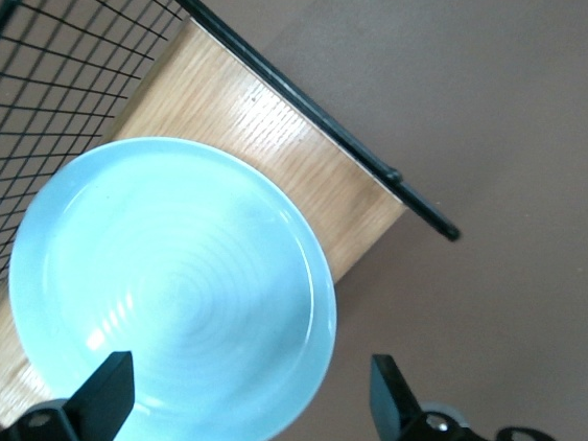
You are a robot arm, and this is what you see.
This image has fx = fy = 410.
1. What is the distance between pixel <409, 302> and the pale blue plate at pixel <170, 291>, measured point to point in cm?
24.2
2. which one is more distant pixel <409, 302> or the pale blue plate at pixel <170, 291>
pixel <409, 302>
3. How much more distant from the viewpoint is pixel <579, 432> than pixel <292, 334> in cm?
17.2
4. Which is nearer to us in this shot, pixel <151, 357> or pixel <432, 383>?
pixel <151, 357>
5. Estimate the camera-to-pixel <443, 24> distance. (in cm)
33.9
